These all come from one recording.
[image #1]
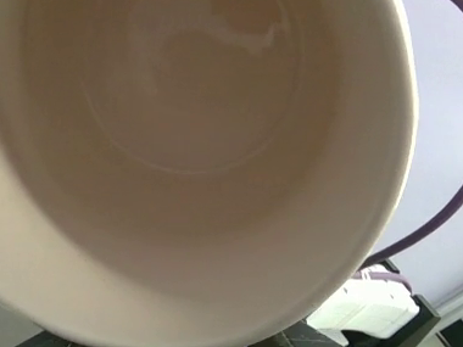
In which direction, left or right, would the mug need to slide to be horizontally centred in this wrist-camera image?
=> right
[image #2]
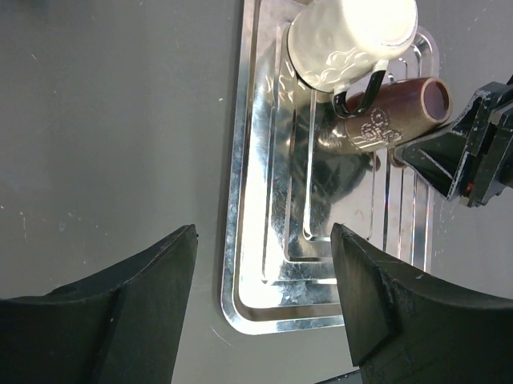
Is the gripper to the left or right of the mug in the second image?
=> left
